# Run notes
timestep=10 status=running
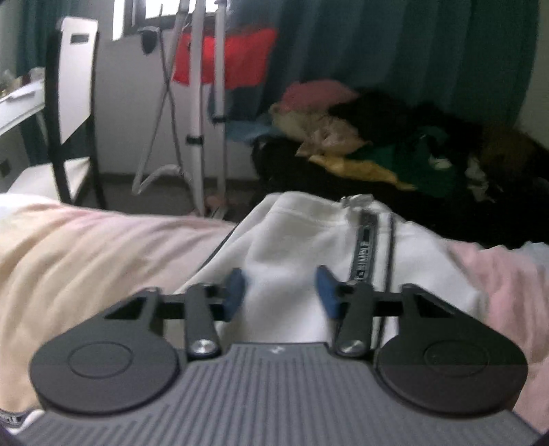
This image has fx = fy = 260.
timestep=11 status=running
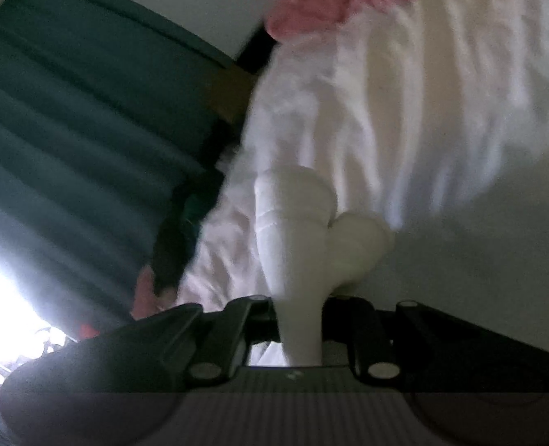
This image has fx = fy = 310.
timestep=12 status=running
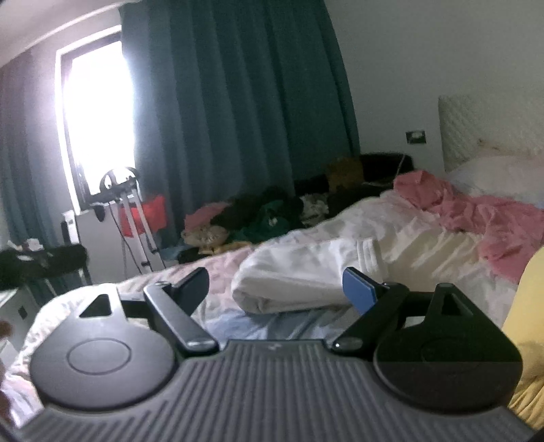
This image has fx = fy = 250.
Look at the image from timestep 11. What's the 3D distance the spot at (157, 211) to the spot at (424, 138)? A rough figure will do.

about 143 centimetres

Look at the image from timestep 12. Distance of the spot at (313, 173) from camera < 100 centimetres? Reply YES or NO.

NO

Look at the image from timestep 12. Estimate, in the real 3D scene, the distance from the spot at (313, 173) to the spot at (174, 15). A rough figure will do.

about 172 centimetres

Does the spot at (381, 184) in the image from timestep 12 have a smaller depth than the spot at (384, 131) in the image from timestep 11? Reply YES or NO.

NO

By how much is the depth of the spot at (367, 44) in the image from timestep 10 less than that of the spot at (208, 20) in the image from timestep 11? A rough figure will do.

48 centimetres

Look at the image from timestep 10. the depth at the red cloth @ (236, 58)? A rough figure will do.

about 67 centimetres

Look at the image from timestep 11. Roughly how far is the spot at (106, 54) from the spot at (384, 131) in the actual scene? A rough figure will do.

about 169 centimetres

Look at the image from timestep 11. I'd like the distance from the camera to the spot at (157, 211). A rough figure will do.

about 146 centimetres

